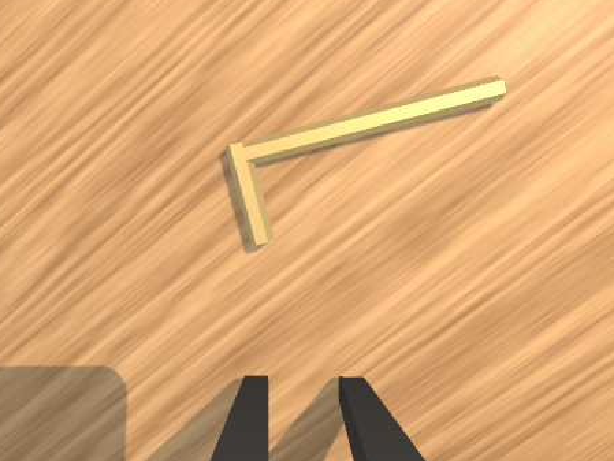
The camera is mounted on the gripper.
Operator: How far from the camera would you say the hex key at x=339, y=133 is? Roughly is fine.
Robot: 100 millimeters
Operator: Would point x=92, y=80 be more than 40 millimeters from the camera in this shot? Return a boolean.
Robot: true
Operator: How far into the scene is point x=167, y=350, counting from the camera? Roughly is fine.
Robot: 113 millimeters
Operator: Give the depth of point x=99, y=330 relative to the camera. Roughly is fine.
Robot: 112 millimeters
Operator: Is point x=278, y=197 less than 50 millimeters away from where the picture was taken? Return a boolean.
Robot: false
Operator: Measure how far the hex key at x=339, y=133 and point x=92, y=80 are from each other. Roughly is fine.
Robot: 61 millimeters
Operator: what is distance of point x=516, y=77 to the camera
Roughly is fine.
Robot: 104 millimeters
